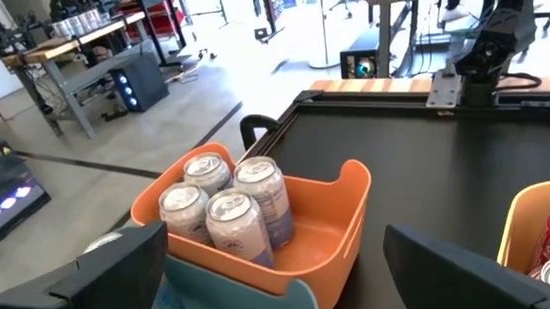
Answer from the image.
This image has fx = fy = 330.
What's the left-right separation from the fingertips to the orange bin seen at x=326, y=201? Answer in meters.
Maybe 0.102 m right.
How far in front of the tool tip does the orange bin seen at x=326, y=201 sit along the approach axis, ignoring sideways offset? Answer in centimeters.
33.6 cm from the fingertips.
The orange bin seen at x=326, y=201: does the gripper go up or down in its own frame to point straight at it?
It's down.
